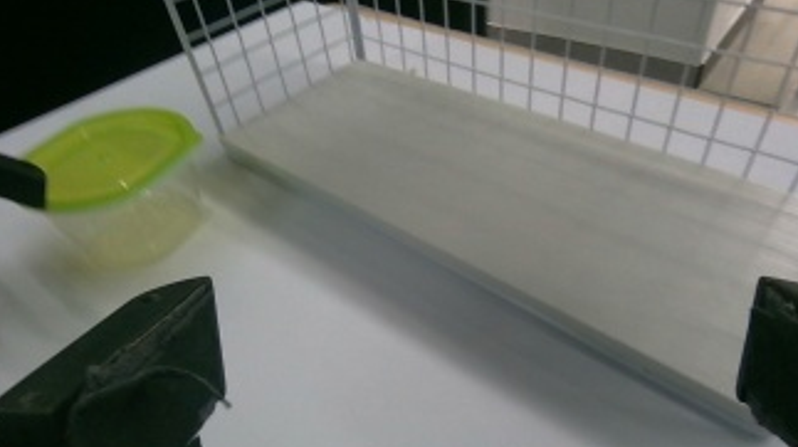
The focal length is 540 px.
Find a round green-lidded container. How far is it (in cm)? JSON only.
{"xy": [114, 161], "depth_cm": 31.5}
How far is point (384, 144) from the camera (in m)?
0.38
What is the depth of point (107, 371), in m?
0.06
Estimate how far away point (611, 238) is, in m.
0.29
